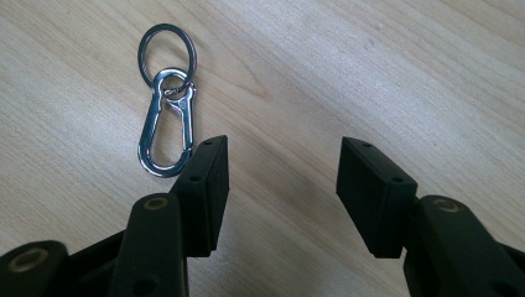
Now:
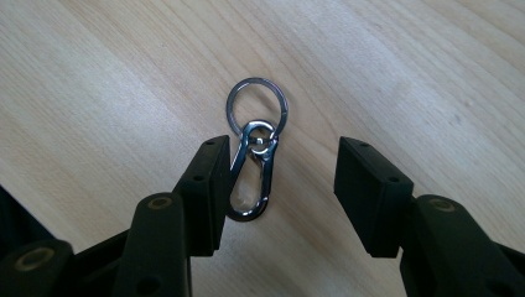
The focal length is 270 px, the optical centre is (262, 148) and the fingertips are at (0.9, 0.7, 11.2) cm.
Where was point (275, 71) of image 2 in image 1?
[184, 21]
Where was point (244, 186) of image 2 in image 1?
[164, 139]
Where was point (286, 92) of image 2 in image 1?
[197, 40]
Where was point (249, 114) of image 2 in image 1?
[159, 65]
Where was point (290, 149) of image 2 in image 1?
[209, 96]
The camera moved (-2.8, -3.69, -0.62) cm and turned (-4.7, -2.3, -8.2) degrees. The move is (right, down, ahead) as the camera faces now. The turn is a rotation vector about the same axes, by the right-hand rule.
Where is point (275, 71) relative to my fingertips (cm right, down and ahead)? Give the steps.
In image 1: (184, 21)
Lens distortion: small
Corrected for the turn = (184, 21) rotated by (4.7, 2.3, 8.2) degrees = (213, -15)
Parallax in y = -15 - 71 = -86 px
Pixels from centre = -15 - 148 = -163 px
Depth = (focal length * move down - pixels from centre * move ahead) / parallax = (270 * (-3.69) - (-163) * (-0.62)) / (-86) = (-996.3 - 101.06) / (-86) = -1097.36 / (-86) = 12.8 cm
Right of the camera = (x - centre x) * depth / focal length = (275 - 262) * 12.8 / 270 = 0.6 cm
Down from the camera = (y - centre y) * depth / focal length = (71 - 148) * 12.8 / 270 = -3.7 cm
From the fingertips = (right, down, depth) - fingertips = (0.6, -3.7, 12.8) - (0.9, 0.7, 11.2) = (-0.3, -4.4, 1.6) cm
Between the fingers? no
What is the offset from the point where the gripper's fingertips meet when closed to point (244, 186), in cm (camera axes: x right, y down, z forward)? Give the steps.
In image 1: (164, 139)
Lens distortion: small
Corrected for the turn = (164, 139) rotated by (4.7, 2.3, 8.2) degrees = (179, 104)
Parallax in y = 104 - 186 = -82 px
Pixels from centre = 104 - 148 = -44 px
Depth = (focal length * move down - pixels from centre * move ahead) / parallax = (270 * (-3.69) - (-44) * (-0.62)) / (-82) = (-996.3 - 27.28) / (-82) = -1023.58 / (-82) = 12.5 cm
Right of the camera = (x - centre x) * depth / focal length = (244 - 262) * 12.5 / 270 = -0.8 cm
Down from the camera = (y - centre y) * depth / focal length = (186 - 148) * 12.5 / 270 = 1.8 cm
From the fingertips = (right, down, depth) - fingertips = (-0.8, 1.8, 12.5) - (0.9, 0.7, 11.2) = (-1.7, 1.1, 1.3) cm
Between the fingers? maybe
